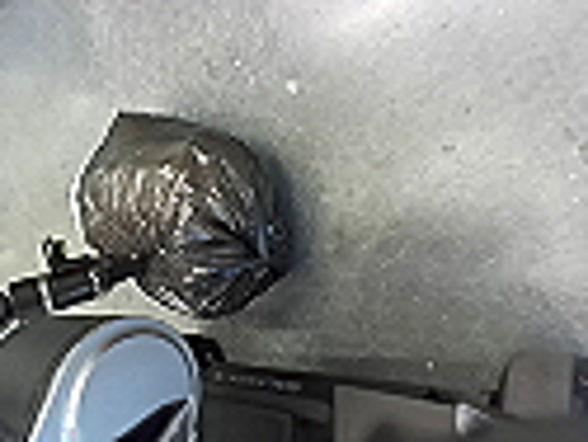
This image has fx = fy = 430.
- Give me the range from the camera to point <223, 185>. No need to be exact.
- 20 in
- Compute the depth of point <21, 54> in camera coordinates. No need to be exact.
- 42 in
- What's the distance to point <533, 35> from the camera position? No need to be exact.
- 17 in
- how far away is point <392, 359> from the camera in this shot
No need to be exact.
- 23 in
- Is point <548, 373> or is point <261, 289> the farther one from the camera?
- point <261, 289>
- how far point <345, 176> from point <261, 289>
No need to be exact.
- 8 in
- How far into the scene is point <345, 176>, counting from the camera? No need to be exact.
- 23 in
